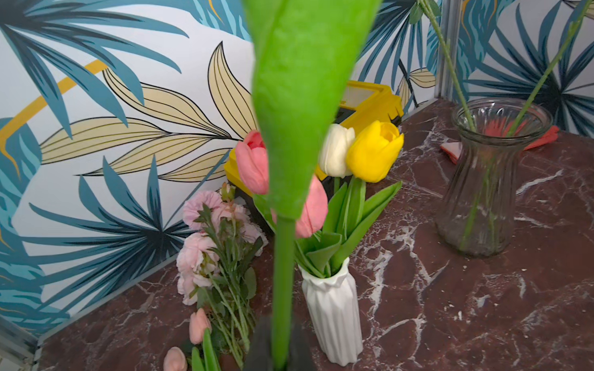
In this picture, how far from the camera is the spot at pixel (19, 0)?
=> 0.323 metres
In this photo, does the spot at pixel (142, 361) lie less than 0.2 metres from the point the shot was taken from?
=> nope
